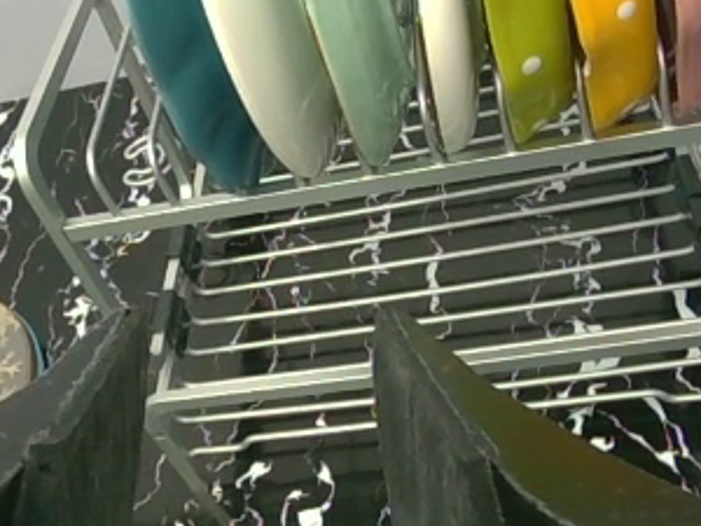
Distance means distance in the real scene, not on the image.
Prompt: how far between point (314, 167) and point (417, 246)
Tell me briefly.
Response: roughly 0.257 m

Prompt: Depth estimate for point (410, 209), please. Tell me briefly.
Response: Somewhere near 0.642 m.

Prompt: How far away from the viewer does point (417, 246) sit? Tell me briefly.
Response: Around 0.618 m.

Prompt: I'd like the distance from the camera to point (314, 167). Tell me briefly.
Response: 0.370 m or so.

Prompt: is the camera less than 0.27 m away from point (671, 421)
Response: nope

